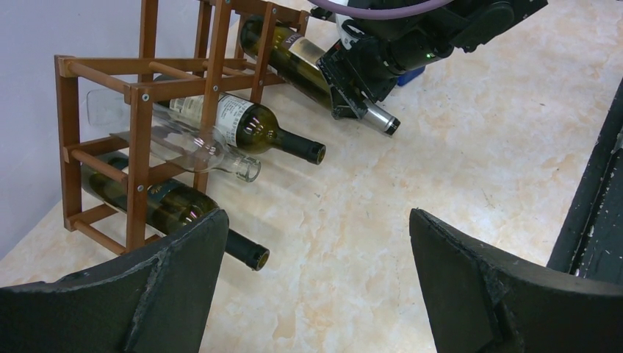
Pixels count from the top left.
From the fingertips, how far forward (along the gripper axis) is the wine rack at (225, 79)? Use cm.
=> 29.6 centimetres
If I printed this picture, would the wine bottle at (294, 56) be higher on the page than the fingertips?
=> Yes
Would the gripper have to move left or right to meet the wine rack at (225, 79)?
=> Left
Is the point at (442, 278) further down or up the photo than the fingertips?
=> Down
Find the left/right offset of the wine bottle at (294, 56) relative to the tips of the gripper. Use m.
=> 0.035 metres left
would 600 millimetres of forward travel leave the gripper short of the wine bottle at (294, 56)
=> No
